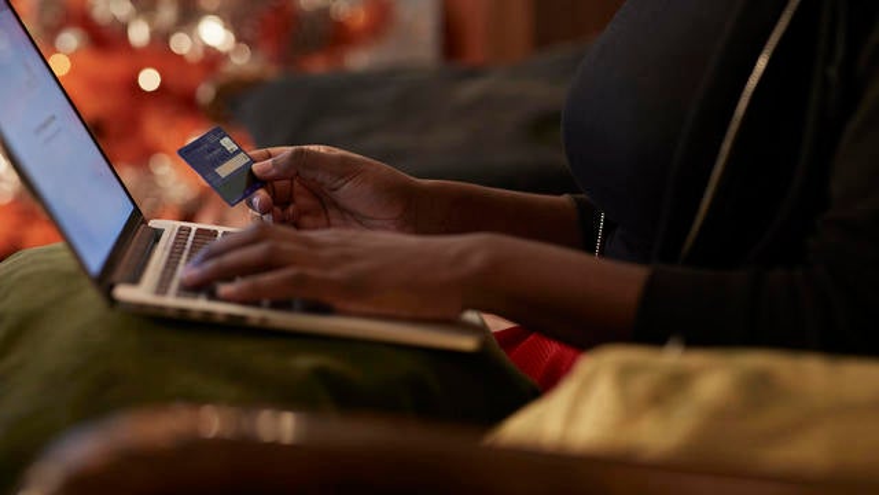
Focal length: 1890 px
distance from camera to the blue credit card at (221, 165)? Approximately 71.6 in.
